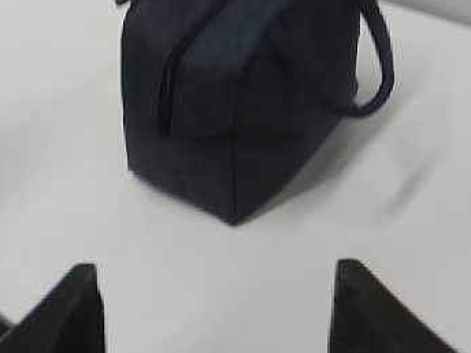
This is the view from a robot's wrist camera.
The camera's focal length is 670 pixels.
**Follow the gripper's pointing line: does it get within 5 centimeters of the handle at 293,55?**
no

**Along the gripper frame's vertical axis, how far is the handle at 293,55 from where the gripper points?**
down by 5.2 centimeters

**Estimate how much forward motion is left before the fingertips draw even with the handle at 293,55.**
36.5 centimeters

